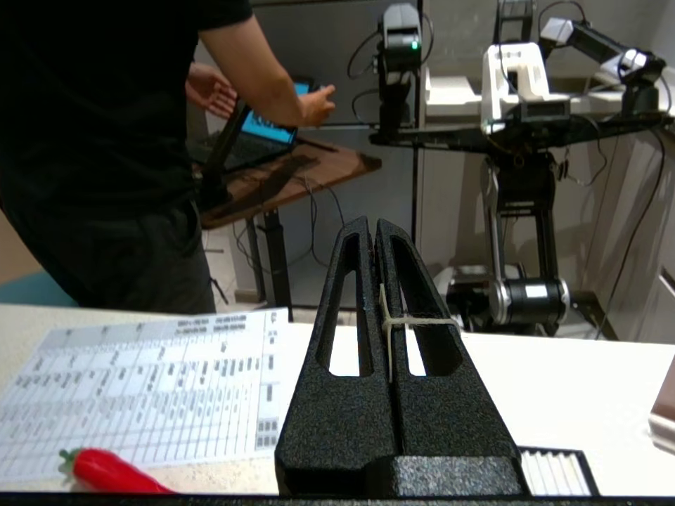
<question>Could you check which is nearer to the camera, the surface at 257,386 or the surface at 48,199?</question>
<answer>the surface at 257,386</answer>
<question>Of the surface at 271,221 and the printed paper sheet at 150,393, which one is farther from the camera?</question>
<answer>the surface at 271,221</answer>
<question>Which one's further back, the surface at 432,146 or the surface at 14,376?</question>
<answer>the surface at 432,146</answer>
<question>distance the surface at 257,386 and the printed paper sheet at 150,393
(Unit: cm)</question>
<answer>about 10.9 cm</answer>
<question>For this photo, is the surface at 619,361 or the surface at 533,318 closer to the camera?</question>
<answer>the surface at 619,361</answer>
